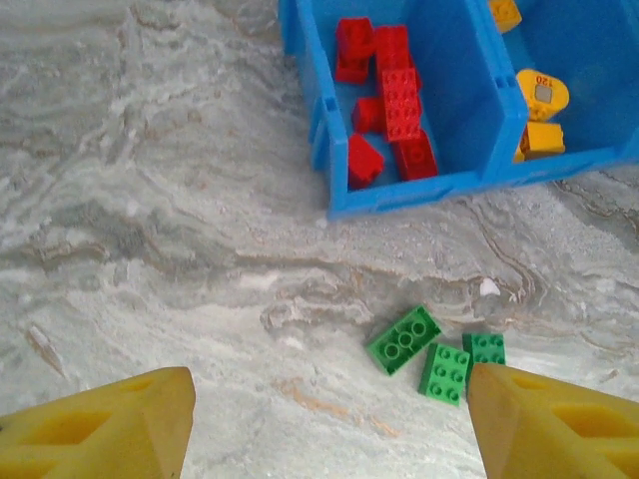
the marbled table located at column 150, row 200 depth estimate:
36.6 centimetres.
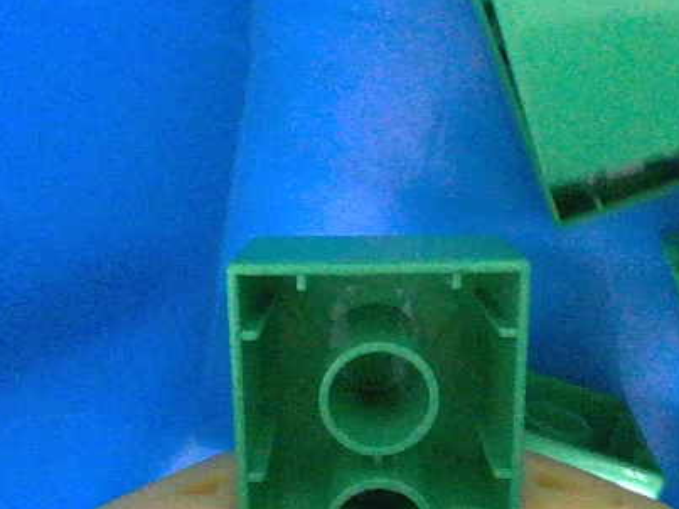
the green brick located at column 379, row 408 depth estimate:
8.1 centimetres.
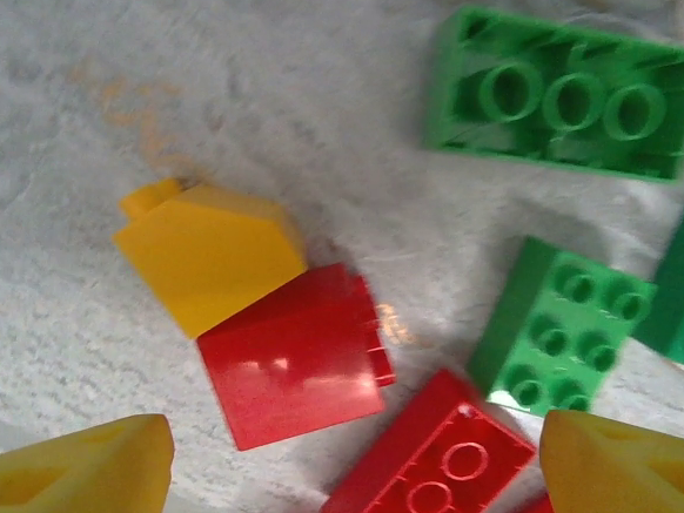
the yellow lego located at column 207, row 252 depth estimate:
10.1 centimetres.
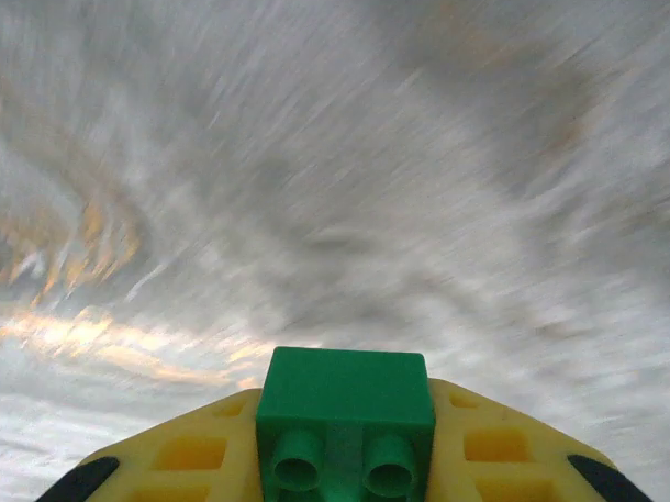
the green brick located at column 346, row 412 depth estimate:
7.5 centimetres.
